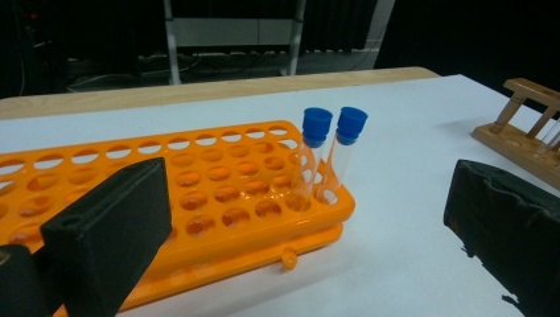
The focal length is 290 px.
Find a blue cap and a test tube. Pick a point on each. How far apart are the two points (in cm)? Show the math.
Blue cap: pixel (317, 116), depth ≈ 15.9 cm
Test tube: pixel (353, 118), depth ≈ 16.6 cm
Difference in the image plane ≈ 2.2 cm
Depth difference = 16.6 − 15.9 = 0.7 cm
Total distance = √(difference in the image plane² + depth difference²) = √(2.2² + 0.7²) = 2.3 cm
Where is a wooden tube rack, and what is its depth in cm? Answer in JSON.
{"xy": [515, 143], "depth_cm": 37.8}
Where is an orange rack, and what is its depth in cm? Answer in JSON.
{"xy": [238, 233], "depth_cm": 17.6}
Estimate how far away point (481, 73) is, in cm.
105.3
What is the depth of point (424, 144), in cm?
37.4
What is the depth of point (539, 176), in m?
0.343
